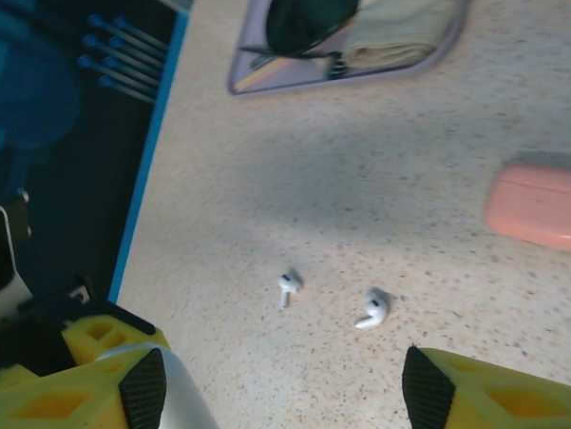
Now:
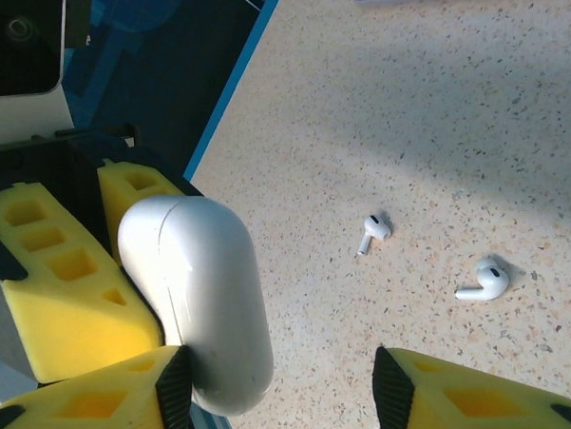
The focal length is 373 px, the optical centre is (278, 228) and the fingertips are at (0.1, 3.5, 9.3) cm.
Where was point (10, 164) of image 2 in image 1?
out of view
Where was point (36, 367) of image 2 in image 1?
out of view
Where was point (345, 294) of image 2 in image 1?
[280, 345]
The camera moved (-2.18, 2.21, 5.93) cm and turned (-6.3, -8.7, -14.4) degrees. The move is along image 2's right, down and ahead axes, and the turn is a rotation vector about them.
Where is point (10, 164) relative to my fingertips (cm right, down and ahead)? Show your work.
Match in image 1: out of view, so can't triangulate
Depth by eye ≈ 12.6 cm
Right of the camera ≈ -9.2 cm
Down from the camera ≈ -2.2 cm
From the fingertips = (right, down, depth) - fingertips = (-9.2, -2.2, 12.6) - (0.1, 3.5, 9.3) = (-9.3, -5.7, 3.3) cm
Is that point where the fingertips would close? no
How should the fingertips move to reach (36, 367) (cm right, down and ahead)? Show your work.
Match in image 1: out of view, so can't triangulate
Depth by eye ≈ 9.8 cm
Right of the camera = (x - centre x) × depth / focal length = (36 - 278) × 9.8 / 373 = -6.4 cm
Down from the camera = (y - centre y) × depth / focal length = (367 - 228) × 9.8 / 373 = 3.7 cm
From the fingertips = (right, down, depth) - fingertips = (-6.4, 3.7, 9.8) - (0.1, 3.5, 9.3) = (-6.5, 0.2, 0.5) cm
Is that point where the fingertips would close? no
